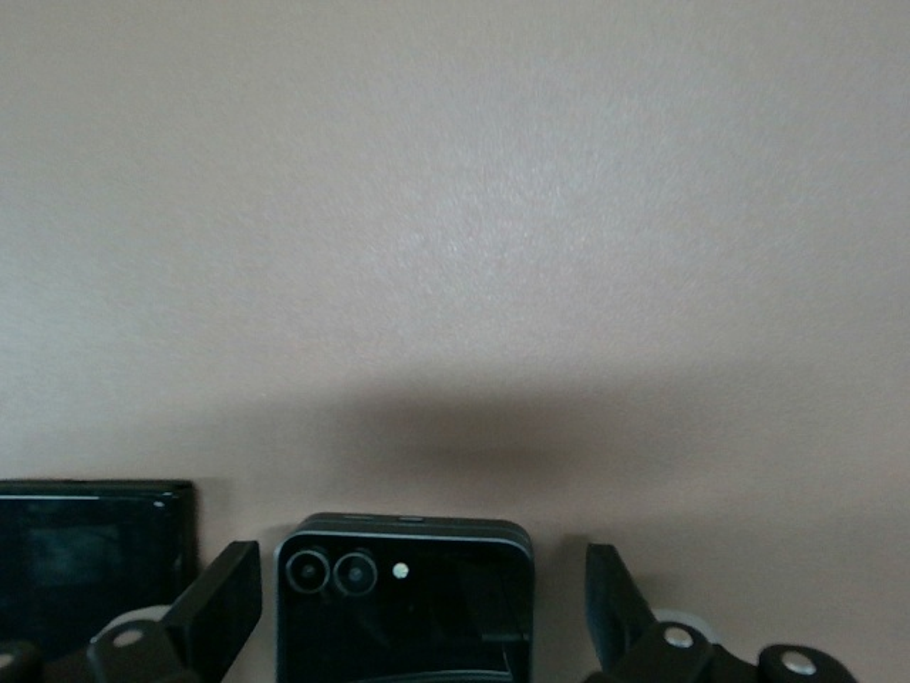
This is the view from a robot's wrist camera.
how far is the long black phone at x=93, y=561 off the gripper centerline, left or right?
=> 0.096 meters left
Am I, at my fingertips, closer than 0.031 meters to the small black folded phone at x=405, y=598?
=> yes
